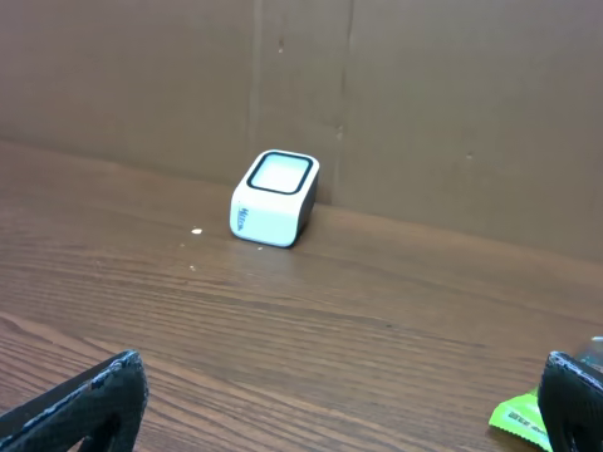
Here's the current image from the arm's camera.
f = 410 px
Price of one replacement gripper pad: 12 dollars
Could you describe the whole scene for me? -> The view looks across a brown wood-grain surface toward a plain brownish backdrop with a few marks on it. A small white block-shaped object stands near the back, and a bright green item is partly hidden at the lower right. Two dark gripper fingers reach in from the bottom corners.
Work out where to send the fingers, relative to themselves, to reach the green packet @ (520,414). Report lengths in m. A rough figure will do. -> right by 0.13 / down by 0.17 / forward by 0.14
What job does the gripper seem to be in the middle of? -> It seems to be getting ready to pick something up from the table, though it isn't clear which item.
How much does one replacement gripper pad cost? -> One replacement gripper pad costs 12 dollars.
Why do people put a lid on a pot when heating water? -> A lid keeps the heat in, so the water boils sooner.
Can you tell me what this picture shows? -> A small white box-like object with a dark-outlined square on top sits on a brown wood-grain table, with a bright green item partly visible at the lower right.
